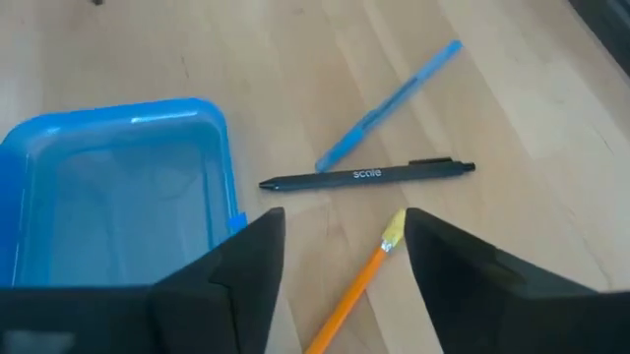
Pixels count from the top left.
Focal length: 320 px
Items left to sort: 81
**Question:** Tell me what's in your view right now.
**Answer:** I see a blue tray on the left of a light wooden table, with a blue pen, a black pen and an orange pencil-like stick lying near my gripper.

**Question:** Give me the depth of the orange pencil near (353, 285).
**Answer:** The depth is 7.7 inches.

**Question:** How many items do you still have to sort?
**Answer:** I have 81 items left to sort.

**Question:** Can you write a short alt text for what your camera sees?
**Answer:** Writing tools lie on a wooden surface beside a blue tray, with dark gripper fingers in the foreground.

